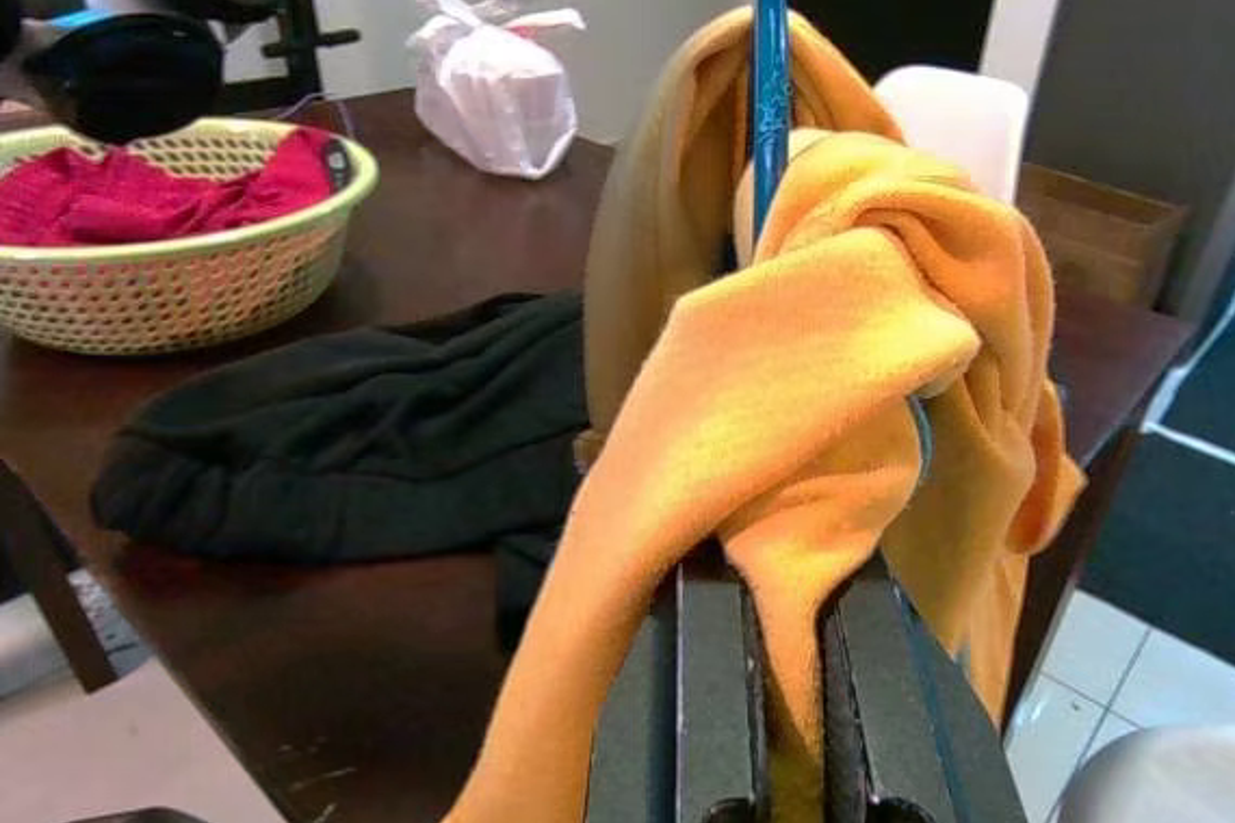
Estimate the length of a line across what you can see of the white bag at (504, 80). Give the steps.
Real span ≈ 15.7 cm
Endpoints: (420, 73), (569, 86)
Span in the image = sqrt((569 - 420)^2 + (86 - 73)^2) = 150 px
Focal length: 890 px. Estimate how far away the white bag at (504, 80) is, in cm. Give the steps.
Distance from the camera = focal length * real span / span in the image = 890 * 15.7 / 150 = 93.2 cm
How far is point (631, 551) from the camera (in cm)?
8.8
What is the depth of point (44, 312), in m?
0.542
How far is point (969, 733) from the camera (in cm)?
7.3
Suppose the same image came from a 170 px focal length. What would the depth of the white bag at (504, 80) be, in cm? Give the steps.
Distance from the camera = focal length * real span / span in the image = 170 * 15.7 / 150 = 17.8 cm
